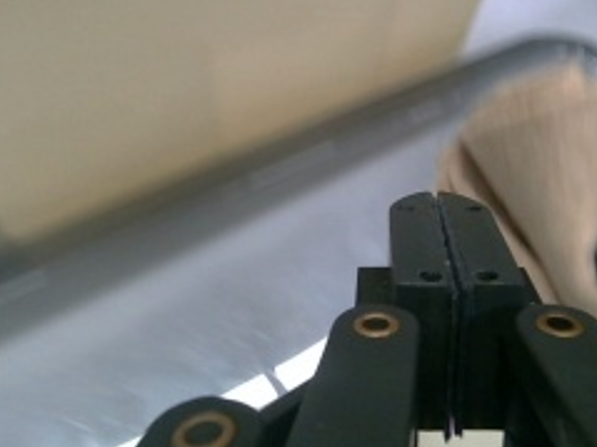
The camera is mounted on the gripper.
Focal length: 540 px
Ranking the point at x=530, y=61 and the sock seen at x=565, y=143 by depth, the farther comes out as the point at x=530, y=61.
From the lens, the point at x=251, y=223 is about 15.7 centimetres away.
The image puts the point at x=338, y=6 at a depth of 14.0 centimetres.
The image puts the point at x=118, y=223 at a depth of 15.4 centimetres.
